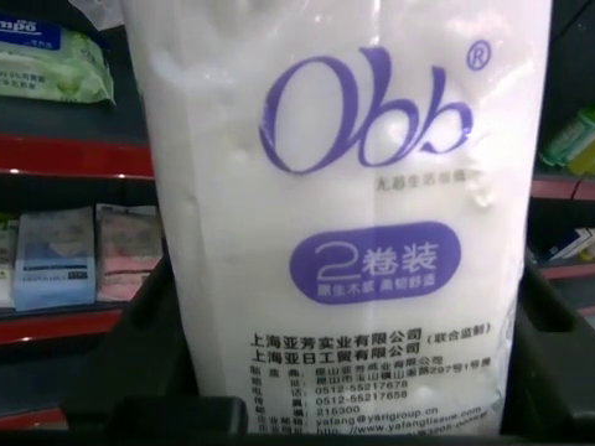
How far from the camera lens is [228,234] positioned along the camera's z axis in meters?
0.065

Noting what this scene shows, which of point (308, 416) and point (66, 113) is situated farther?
point (66, 113)

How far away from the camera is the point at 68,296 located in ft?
2.278

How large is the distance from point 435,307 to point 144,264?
2.515 ft

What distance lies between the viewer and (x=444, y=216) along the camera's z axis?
64 mm

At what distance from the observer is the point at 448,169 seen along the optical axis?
2.42 inches

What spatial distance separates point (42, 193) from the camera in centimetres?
81.3

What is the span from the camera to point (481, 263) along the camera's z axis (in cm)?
6.8

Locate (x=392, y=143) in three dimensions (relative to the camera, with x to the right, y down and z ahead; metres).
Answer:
(0.014, -0.012, 0.059)

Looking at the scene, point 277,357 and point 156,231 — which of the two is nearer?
point 277,357

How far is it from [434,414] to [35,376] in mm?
1158

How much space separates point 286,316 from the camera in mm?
68

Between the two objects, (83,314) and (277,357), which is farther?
(83,314)

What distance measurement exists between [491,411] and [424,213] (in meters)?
0.046

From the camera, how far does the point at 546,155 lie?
2.901 ft

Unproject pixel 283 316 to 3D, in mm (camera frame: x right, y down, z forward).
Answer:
(-2, 16, 69)

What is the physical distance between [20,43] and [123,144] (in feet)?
0.449

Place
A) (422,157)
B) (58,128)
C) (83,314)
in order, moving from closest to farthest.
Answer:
(422,157)
(58,128)
(83,314)

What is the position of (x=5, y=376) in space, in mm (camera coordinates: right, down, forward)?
(-684, 359, 951)

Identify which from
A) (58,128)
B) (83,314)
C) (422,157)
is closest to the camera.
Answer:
(422,157)

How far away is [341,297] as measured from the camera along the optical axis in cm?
6.7

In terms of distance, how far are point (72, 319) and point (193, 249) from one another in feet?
2.464

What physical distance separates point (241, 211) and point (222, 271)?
0.45 inches
